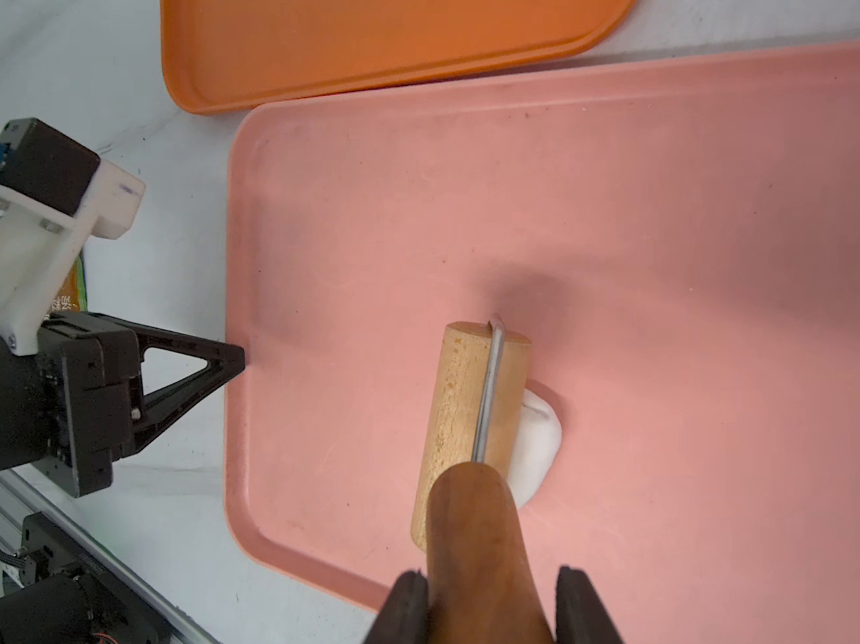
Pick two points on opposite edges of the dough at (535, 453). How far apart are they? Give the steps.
Actual size ≈ 4.8 cm
Edges: (526, 504), (545, 401)
Size in pixels = √((545 - 526)² + (504 - 401)²) = 105 px
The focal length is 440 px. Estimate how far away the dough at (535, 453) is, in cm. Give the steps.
Depth = focal length × actual size / size in pixels = 440 × 4.8 / 105 = 20.1 cm
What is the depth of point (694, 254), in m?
0.190
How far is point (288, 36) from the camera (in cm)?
26.2
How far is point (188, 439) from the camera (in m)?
0.318
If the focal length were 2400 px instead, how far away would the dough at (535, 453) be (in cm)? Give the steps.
Depth = focal length × actual size / size in pixels = 2400 × 4.8 / 105 = 109.7 cm
